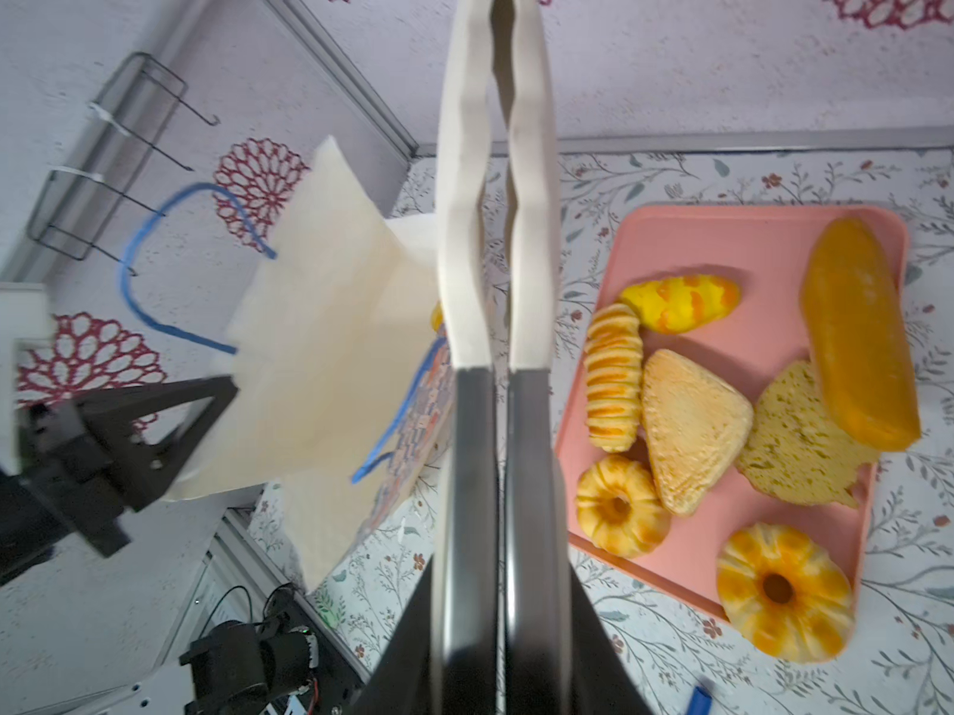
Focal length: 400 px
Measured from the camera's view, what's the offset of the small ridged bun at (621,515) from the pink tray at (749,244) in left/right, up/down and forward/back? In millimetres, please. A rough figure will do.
left 154 mm / down 251 mm / back 55 mm
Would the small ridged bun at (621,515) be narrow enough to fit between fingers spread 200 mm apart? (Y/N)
Y
